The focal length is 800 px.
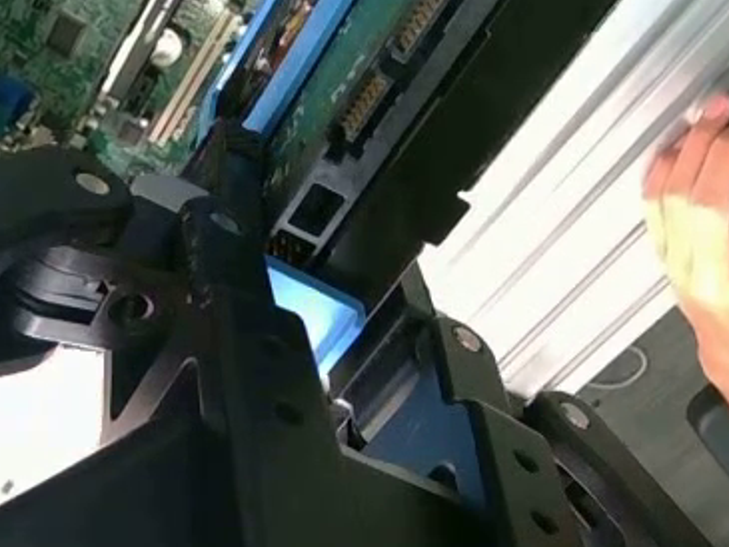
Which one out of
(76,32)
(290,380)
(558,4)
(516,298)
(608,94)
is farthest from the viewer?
(516,298)

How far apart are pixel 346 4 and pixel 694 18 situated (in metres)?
0.355

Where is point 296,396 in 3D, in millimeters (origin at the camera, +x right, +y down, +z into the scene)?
(-7, 13, 85)

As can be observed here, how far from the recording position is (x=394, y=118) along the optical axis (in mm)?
122

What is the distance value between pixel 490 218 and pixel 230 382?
1.406 ft

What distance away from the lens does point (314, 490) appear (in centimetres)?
7.4

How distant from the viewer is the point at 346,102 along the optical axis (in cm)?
12.5

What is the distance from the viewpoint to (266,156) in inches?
5.88

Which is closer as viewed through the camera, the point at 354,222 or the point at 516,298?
the point at 354,222

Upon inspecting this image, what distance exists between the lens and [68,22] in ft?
1.294

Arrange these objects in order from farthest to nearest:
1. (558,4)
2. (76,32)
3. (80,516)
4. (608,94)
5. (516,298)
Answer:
(516,298) → (608,94) → (76,32) → (558,4) → (80,516)

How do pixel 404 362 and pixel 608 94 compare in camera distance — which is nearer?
pixel 404 362

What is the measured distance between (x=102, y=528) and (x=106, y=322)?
0.138 ft

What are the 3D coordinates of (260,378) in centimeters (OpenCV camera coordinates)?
(-1.1, 1.1, 8.4)

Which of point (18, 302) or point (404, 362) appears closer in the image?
point (18, 302)

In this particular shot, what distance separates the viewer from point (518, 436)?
104 millimetres

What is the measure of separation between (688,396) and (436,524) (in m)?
1.763

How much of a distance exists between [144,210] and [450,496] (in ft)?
0.192

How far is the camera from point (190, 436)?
0.265ft

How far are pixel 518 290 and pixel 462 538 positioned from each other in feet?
1.466

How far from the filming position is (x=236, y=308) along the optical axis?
9.3 centimetres

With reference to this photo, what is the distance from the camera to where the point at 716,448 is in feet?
2.158

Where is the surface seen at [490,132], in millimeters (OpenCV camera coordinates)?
(19, -21, 123)
